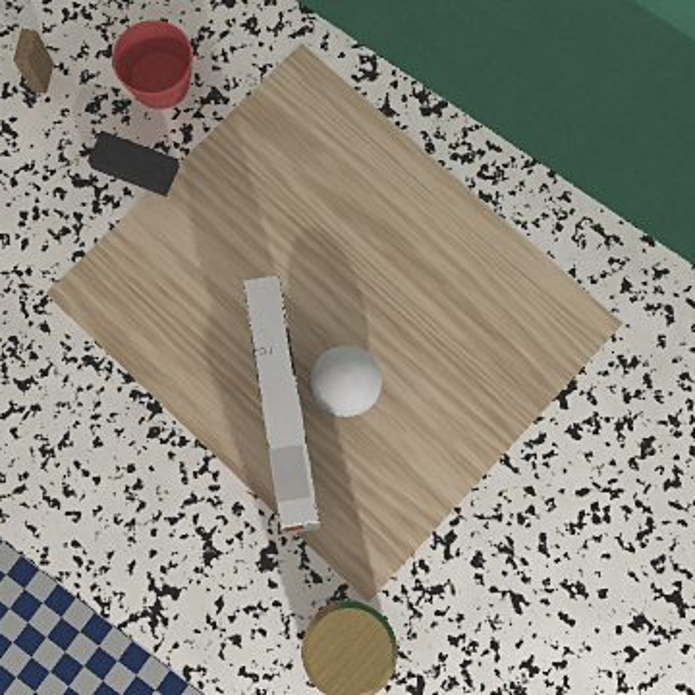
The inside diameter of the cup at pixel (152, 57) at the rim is 6 cm.
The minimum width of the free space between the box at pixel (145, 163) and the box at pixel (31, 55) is 7 cm.
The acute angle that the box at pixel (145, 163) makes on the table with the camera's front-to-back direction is 73 degrees.
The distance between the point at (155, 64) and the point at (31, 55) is 11 cm.
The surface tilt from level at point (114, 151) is 0 degrees.
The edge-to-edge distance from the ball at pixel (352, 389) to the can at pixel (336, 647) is 14 cm.
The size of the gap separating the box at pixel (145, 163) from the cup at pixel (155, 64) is 4 cm.
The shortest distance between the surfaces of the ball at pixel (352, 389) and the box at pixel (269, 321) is 1 cm.
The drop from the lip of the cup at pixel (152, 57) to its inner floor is 4 cm.
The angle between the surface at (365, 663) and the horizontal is 0 degrees.
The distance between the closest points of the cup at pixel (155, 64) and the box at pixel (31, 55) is 6 cm.
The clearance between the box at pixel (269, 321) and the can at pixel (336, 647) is 6 cm.
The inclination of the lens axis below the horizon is 78 degrees.
